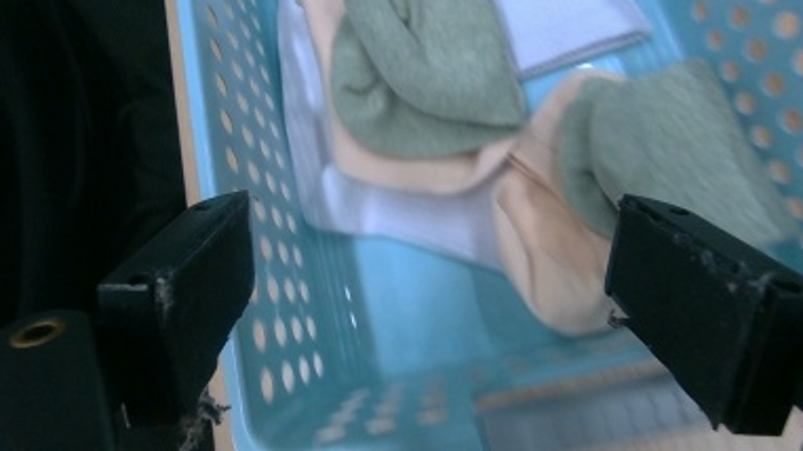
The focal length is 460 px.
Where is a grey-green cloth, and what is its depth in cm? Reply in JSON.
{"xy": [426, 95], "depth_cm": 17.9}
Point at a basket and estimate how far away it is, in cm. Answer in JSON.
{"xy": [386, 331], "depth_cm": 20.2}
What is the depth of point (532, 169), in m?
0.191
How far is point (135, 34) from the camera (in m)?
0.292
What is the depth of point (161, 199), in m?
0.280
